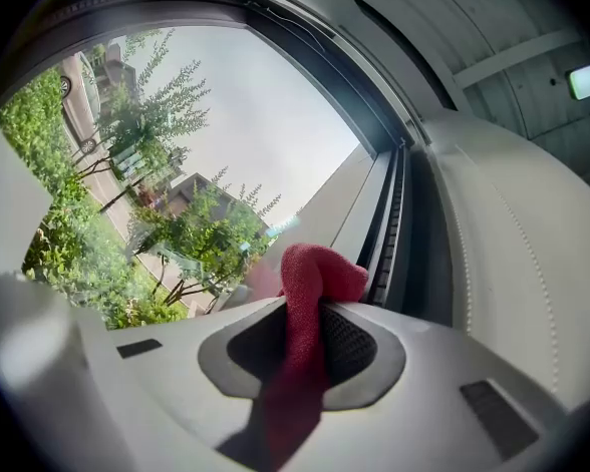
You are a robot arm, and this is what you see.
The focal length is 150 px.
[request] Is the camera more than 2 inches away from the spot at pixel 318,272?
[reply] yes
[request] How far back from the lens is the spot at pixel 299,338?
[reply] 3.4 inches
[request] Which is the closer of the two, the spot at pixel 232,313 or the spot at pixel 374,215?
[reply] the spot at pixel 232,313
